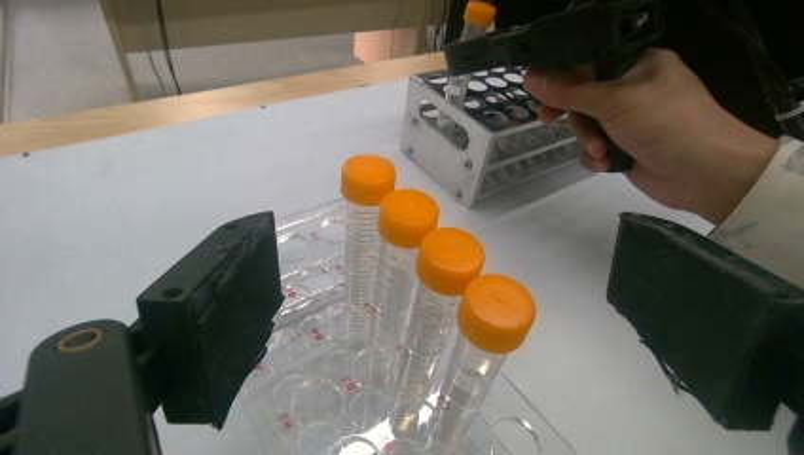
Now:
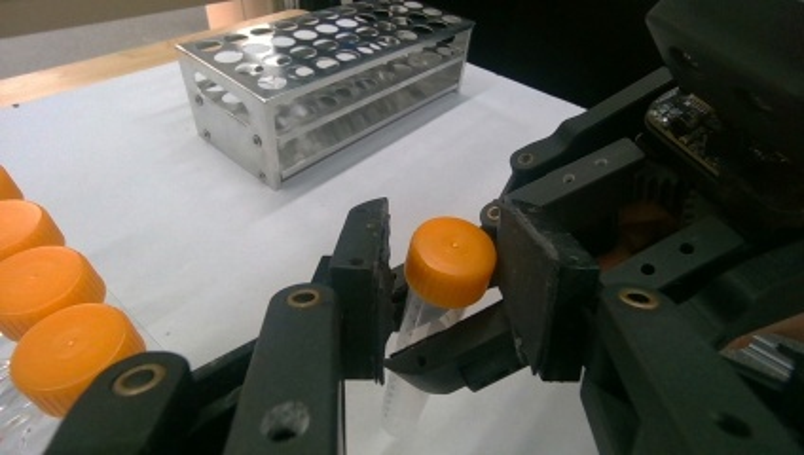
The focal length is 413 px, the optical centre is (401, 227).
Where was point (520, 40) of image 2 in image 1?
hidden
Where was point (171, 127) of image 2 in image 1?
[378, 141]
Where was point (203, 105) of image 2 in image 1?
[419, 126]
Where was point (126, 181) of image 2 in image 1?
hidden
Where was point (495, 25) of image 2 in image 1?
hidden
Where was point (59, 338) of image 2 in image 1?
[492, 294]
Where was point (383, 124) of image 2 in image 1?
[564, 166]
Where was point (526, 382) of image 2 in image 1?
[721, 439]
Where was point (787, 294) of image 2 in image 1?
out of view
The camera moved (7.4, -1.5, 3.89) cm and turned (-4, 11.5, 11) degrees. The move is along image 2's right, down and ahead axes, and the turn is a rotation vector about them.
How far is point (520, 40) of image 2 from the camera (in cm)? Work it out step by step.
Match in image 1: hidden, so can't triangulate
Depth by eye: about 100.1 cm
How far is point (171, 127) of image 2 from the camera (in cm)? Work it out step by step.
Match in image 1: (378, 141)
Lens distortion: small
Corrected for the turn = (378, 141) rotated by (4, -11.5, -11) degrees = (272, 121)
Parallax in x = 272 - 171 = 101 px
Pixels from centre = 272 - 401 = -129 px
Depth = (focal length * move right - pixels from centre * move ahead) / parallax = (413 * 7.4 - (-129) * 3.89) / 101 = (3056.2 - (-501.81)) / 101 = 3558.01 / 101 = 35.2 cm
